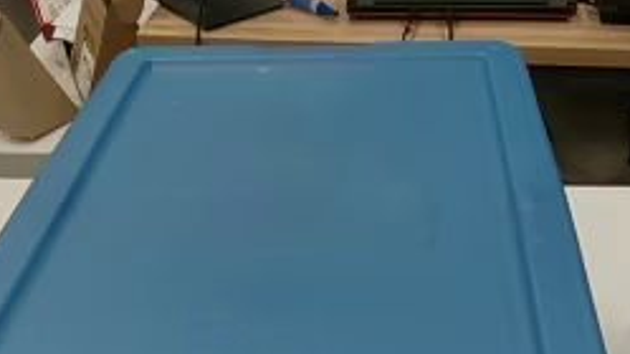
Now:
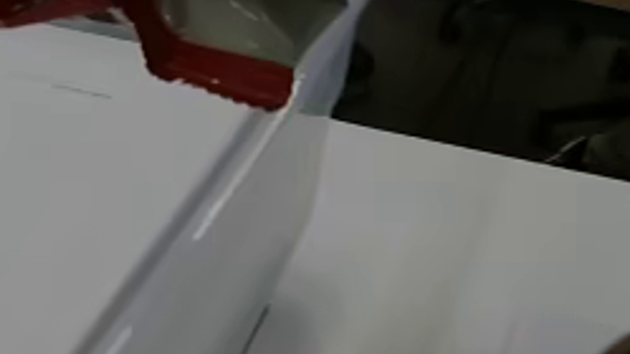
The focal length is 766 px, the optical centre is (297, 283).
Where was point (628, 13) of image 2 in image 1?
[552, 68]
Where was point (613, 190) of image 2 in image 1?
out of view
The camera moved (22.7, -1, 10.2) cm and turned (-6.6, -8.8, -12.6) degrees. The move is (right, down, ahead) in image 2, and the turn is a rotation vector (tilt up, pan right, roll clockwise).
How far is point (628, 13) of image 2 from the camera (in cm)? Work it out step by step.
In image 1: (552, 68)
Lens distortion: small
With the camera's turn undone = (552, 68) rotated by (6.6, 8.8, 12.6) degrees = (760, 33)
Shift in x = 760 − 628 = 132 px
Pixels from centre = 760 − 297 = 463 px
Depth = (focal length × move right − pixels from centre × move ahead) / shift = (766 × 22.7 − 463 × 10.2) / 132 = (17388.2 − 4722.6) / 132 = 12665.6 / 132 = 96.0 cm
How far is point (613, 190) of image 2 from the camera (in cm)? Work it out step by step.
In image 1: out of view, so can't triangulate
Estimated depth ≈ 57.4 cm
